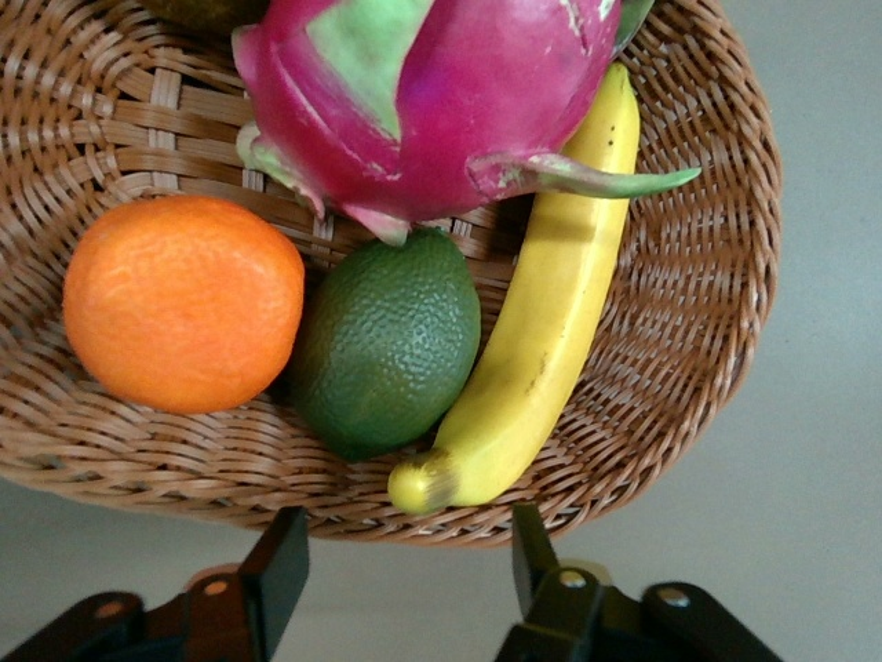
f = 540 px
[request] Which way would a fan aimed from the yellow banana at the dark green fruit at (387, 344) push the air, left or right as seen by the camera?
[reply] left
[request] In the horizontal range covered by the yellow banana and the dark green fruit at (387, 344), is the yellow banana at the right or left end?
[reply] right
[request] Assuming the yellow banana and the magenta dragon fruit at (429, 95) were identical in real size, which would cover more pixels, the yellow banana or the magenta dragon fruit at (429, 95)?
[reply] the magenta dragon fruit
